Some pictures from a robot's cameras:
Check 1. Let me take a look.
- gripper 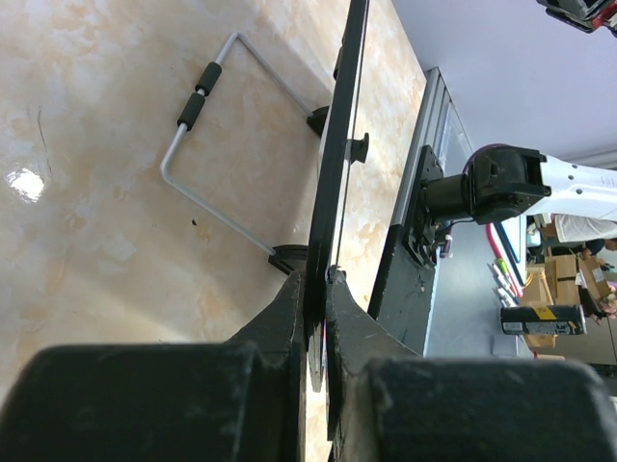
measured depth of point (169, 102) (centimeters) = 24.3
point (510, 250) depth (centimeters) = 92.9
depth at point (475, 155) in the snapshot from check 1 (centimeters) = 46.7
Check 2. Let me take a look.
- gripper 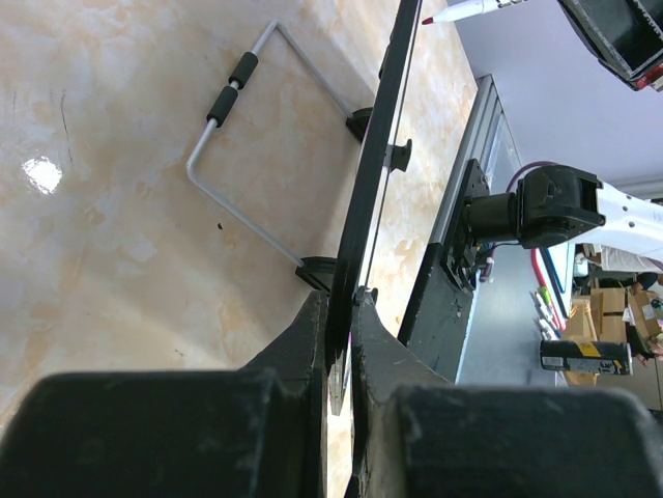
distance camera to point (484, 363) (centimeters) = 57.2
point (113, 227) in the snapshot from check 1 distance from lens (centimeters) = 20.5
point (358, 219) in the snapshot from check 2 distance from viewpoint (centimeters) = 12.0
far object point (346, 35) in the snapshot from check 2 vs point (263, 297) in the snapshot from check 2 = point (346, 35) in the snapshot from check 2
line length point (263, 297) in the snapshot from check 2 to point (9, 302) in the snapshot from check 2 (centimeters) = 13.7
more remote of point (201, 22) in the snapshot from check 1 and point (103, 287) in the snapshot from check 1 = point (201, 22) in the snapshot from check 1
